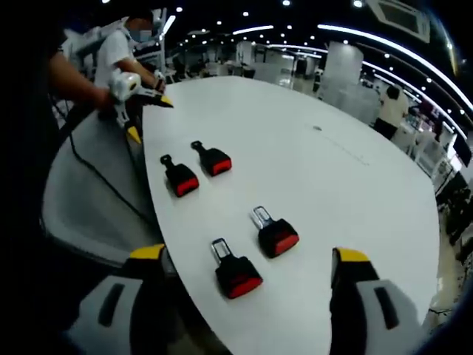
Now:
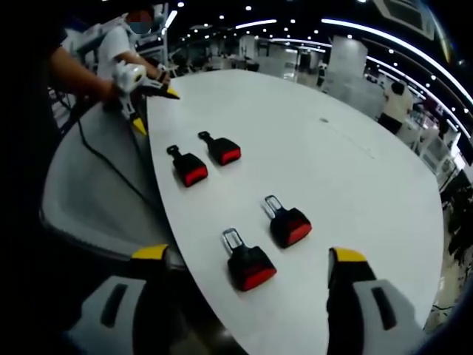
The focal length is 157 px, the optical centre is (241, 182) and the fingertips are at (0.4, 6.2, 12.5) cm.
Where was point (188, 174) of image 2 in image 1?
[179, 185]
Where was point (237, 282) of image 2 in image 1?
[225, 290]
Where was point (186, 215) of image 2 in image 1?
[177, 225]
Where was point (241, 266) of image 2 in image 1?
[228, 275]
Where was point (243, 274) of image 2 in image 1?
[230, 282]
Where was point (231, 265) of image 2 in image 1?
[219, 274]
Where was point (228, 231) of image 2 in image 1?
[216, 241]
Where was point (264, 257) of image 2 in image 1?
[250, 267]
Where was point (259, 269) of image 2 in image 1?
[246, 278]
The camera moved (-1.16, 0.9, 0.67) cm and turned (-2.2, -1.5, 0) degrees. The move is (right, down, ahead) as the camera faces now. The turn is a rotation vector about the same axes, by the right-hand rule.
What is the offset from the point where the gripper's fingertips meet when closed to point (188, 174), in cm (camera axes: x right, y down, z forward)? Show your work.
In image 1: (179, 185)
Lens distortion: small
Without the rotation = (179, 185) rotated by (2.2, 1.5, 0) degrees = (184, 179)
Shift in y = 179 - 174 = 5 px, too small to triangulate
Estimated depth ~ 26.4 cm
Right of the camera ~ -9.3 cm
Down from the camera ~ -1.3 cm
From the fingertips = (right, down, depth) - fingertips = (-9.3, -1.3, 26.4) - (0.4, 6.2, 12.5) = (-9.7, -7.5, 13.9) cm
Would the fingertips close on that exact spot? no
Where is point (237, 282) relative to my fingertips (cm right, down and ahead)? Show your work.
In image 1: (225, 290)
Lens distortion: too large to triangulate
Estimated depth ~ 16.3 cm
Right of the camera ~ -0.5 cm
Down from the camera ~ 12.3 cm
From the fingertips = (right, down, depth) - fingertips = (-0.5, 12.3, 16.3) - (0.4, 6.2, 12.5) = (-0.9, 6.1, 3.8) cm
Would the fingertips close on that exact spot? no
